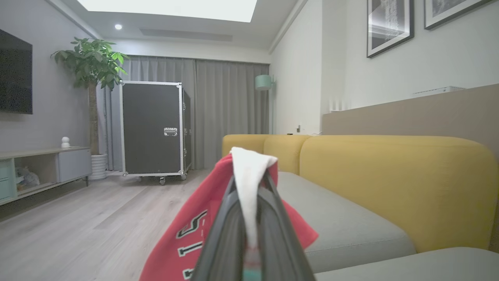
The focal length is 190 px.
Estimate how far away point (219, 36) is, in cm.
311.4
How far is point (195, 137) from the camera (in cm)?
343.9
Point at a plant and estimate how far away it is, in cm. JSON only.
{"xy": [92, 63], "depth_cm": 235.8}
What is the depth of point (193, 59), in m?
3.341
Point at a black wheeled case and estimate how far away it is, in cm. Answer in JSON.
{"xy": [154, 129], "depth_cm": 231.0}
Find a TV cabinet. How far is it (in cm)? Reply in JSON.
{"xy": [43, 164], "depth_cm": 178.1}
